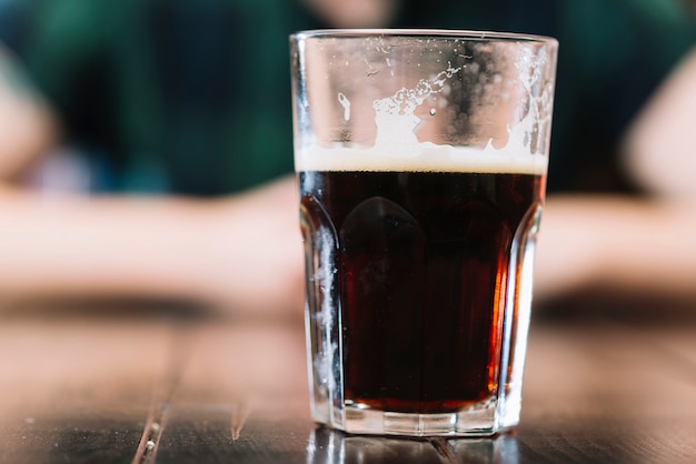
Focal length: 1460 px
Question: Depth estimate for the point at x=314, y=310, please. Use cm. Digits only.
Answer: 53.5

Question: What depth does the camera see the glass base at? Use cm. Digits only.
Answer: 50.0

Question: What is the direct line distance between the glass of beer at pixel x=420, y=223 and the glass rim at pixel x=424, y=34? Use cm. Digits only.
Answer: 6.5

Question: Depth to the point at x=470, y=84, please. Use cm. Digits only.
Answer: 49.9

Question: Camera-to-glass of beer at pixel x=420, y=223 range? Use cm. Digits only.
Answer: 50.2

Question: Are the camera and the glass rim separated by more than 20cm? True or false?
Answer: true

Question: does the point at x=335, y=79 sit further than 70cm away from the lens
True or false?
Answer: false

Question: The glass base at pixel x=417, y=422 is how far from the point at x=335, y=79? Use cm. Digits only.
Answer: 12.2

